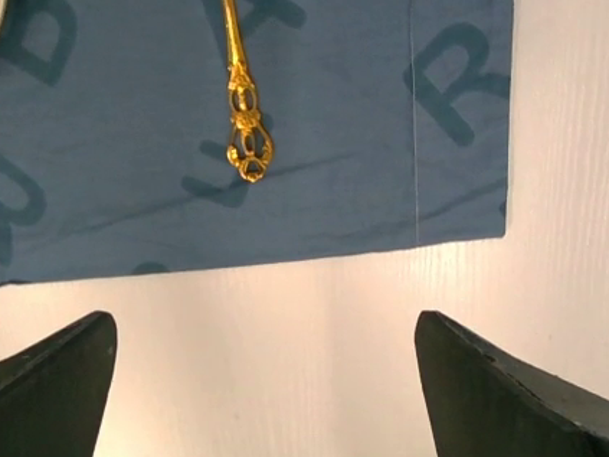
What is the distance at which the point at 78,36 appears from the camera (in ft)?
0.957

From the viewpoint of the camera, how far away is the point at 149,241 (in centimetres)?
33.3

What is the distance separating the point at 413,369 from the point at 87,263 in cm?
21.7

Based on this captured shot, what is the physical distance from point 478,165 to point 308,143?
95mm

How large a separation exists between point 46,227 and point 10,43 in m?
0.104

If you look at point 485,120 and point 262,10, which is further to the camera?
point 485,120

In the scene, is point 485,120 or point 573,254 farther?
point 573,254

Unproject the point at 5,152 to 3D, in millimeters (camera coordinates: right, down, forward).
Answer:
(-171, -44, 314)

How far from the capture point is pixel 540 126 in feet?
1.021

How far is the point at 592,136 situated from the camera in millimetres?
313

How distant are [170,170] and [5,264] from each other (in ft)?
0.405

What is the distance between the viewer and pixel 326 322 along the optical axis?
0.355 meters

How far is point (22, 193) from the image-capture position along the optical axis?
1.058 feet

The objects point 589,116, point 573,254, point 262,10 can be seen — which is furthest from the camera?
point 573,254

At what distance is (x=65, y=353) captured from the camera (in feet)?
0.359

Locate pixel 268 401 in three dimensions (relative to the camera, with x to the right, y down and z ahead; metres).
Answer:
(-0.024, 0.116, 0.377)

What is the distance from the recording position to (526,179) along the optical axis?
32.2 centimetres

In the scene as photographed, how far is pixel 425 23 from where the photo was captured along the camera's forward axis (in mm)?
292

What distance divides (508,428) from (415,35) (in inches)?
9.48

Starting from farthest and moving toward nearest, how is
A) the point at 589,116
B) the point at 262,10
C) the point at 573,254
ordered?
the point at 573,254, the point at 589,116, the point at 262,10

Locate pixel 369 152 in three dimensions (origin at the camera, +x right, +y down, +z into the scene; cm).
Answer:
(3.6, -4.2, 31.5)

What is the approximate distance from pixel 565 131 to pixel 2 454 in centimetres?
30.8
